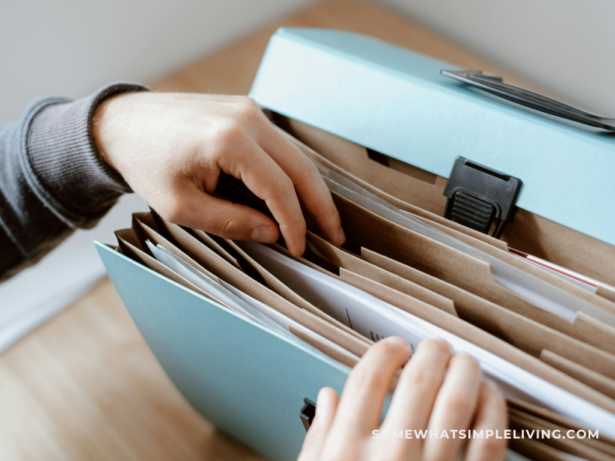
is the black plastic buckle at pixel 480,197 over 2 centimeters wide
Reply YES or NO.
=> YES
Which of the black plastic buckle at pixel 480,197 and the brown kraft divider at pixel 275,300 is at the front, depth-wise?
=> brown kraft divider
